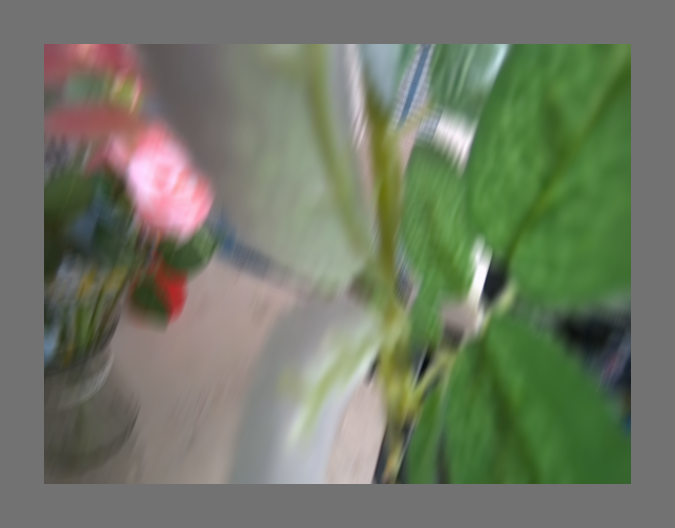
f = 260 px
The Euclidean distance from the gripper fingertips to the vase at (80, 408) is 44 centimetres.
